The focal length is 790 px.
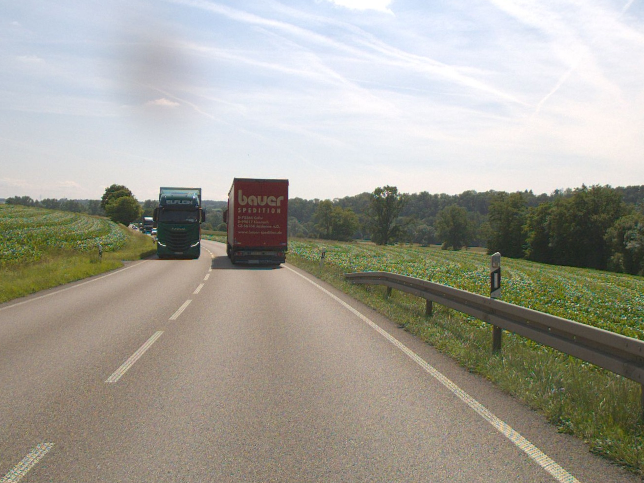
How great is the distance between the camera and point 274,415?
6.78 m

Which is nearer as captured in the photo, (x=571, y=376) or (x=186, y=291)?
(x=571, y=376)

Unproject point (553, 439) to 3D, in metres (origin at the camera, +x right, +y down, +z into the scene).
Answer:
(1.77, 1.44, 6.12)

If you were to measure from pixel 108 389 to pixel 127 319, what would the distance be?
6.50 m

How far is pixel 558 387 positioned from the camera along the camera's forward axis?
7125 millimetres

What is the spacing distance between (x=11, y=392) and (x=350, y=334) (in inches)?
221

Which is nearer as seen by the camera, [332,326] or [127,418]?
[127,418]

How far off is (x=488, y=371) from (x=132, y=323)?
22.4 ft

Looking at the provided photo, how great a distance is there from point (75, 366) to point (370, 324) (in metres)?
5.88

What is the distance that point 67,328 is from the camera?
12.6 metres

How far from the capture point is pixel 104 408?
6.86 m

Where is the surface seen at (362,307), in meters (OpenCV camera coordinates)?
(0.85, 1.32, 16.75)

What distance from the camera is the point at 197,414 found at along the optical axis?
264 inches

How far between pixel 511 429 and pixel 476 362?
288 cm

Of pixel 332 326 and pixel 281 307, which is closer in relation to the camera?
pixel 332 326

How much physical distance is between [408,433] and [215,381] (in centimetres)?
268

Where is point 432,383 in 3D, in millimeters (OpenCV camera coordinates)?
(1157, 1412, 8329)

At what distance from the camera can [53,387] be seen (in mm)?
7851

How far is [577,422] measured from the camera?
6426mm

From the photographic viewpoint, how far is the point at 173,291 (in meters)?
20.6

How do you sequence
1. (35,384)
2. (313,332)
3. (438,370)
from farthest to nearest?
(313,332), (438,370), (35,384)

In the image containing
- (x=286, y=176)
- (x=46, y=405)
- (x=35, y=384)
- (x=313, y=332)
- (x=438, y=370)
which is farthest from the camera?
(x=286, y=176)

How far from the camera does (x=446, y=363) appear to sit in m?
9.51
